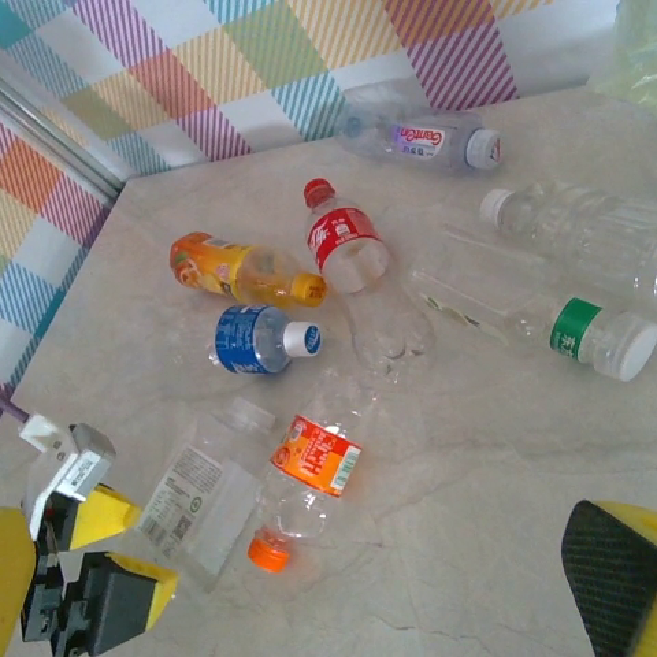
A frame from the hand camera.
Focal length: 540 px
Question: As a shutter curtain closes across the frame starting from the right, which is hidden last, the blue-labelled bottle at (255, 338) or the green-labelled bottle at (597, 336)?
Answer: The blue-labelled bottle.

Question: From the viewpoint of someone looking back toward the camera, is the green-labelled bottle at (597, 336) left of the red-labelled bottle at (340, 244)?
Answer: Yes.

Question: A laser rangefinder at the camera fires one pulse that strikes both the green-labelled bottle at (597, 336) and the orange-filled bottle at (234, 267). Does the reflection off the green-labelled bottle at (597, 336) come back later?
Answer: No.

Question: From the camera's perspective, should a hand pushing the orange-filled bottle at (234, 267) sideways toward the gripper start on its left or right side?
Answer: Left.

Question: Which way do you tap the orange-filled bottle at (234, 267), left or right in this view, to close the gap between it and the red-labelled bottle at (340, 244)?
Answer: Right.

